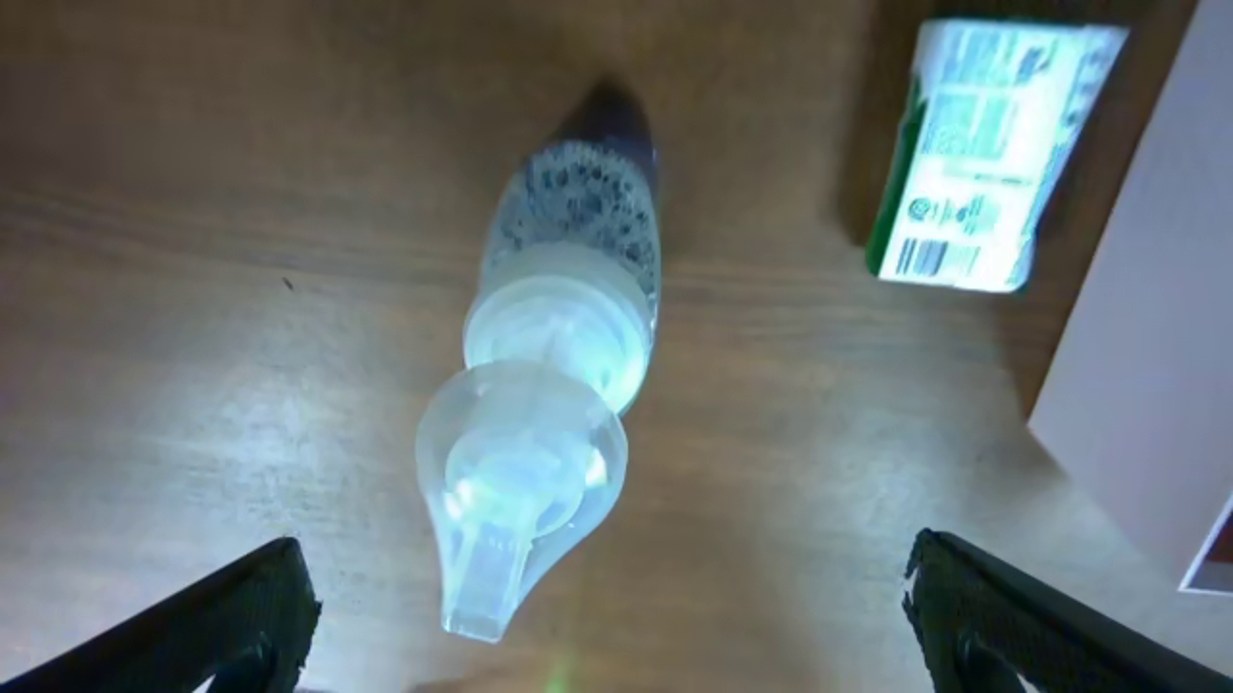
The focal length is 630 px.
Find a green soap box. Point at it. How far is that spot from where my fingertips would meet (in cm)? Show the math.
Where the fingertips would meet: pixel (611, 569), depth: about 9.5 cm
Green soap box: pixel (973, 154), depth: about 20.2 cm
Ahead = object depth - fingertip depth = 20.2 - 9.5 = 10.7 cm
Right of the fingertips: about 11.7 cm
Down from the fingertips: about -9.7 cm
Total distance = sqrt(ahead^2 + right^2 + down^2) = sqrt(10.7^2 + 11.7^2 + (-9.7)^2) = 18.6 cm
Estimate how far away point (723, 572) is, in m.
0.336
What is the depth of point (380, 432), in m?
0.307
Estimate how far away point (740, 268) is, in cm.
25.7
